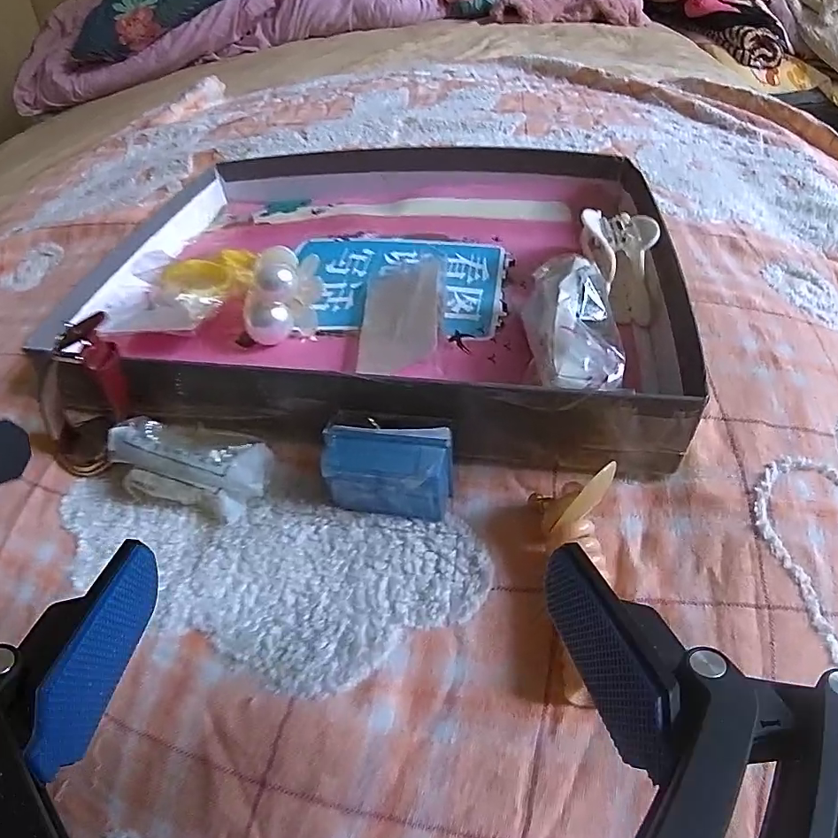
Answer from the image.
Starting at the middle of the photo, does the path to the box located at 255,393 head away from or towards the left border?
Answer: towards
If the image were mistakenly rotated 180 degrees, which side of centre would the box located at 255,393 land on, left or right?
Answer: right
